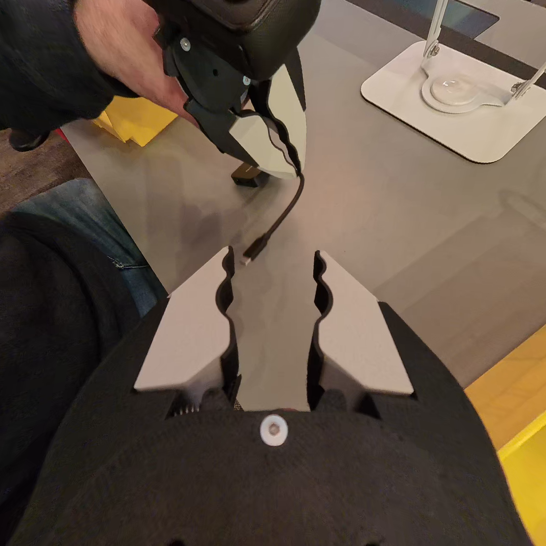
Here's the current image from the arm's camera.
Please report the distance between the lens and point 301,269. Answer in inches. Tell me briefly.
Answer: Approximately 11.0 inches.
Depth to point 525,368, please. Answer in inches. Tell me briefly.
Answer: Estimated at 7.4 inches.
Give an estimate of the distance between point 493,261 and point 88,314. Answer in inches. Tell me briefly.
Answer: I get 18.1 inches.
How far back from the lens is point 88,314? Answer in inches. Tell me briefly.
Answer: Somewhere near 10.1 inches.
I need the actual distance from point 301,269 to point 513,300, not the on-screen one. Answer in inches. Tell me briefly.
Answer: Close to 9.0 inches.
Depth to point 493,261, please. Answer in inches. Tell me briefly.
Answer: Depth: 10.2 inches.
